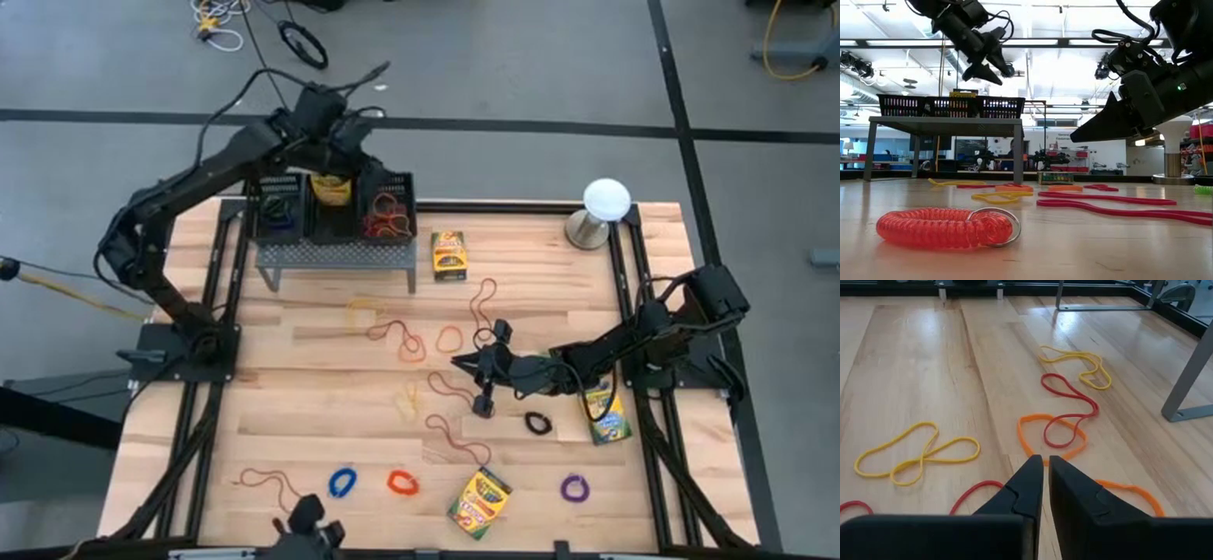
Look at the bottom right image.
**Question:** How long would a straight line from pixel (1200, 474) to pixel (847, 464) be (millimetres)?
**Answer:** around 281 millimetres

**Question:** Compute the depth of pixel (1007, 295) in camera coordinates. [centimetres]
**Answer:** around 50.6 centimetres

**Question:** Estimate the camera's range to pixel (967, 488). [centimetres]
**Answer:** around 18.0 centimetres

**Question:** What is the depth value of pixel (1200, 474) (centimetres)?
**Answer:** around 20.9 centimetres

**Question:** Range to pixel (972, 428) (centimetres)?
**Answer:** around 22.5 centimetres

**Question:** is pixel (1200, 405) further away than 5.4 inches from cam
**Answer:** yes

